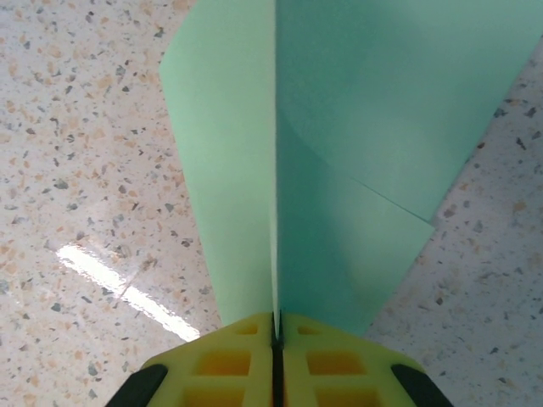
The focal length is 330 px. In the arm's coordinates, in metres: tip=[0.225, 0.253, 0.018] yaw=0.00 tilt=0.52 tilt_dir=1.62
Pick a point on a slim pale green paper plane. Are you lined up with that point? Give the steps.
Slim pale green paper plane: at (328, 119)
Spot straight below the gripper: (278, 320)
Gap right in the image ≈ 0.017 m
Gap up in the image ≈ 0.062 m
Image right, in the arm's axes = (cos(yaw), sin(yaw)) = (cos(0.00), sin(0.00)) = (1.000, 0.000)
Image up, in the arm's axes = (-sin(yaw), cos(yaw)) = (0.000, 1.000)
Move = gap right · image right + gap up · image up = 0.017 · (1.000, 0.000) + 0.062 · (0.000, 1.000) = (0.017, 0.062) m
Goal = tip + move = (0.225, 0.253) + (0.017, 0.062) = (0.242, 0.315) m
Distance to move = √(0.017² + 0.062²) = 0.064 m
Lined up (within 0.02 m)? 0.064 ≥ 0.02, so no
